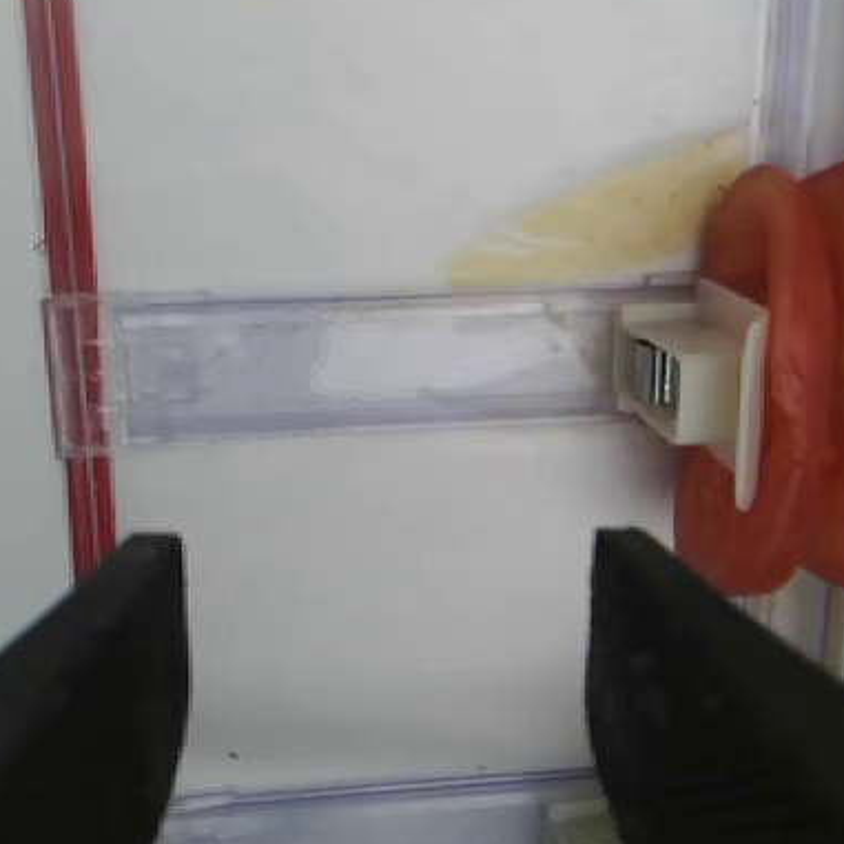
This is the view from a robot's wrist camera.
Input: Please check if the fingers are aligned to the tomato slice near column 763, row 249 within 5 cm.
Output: no
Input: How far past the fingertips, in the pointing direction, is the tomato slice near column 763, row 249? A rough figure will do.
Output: 5 in
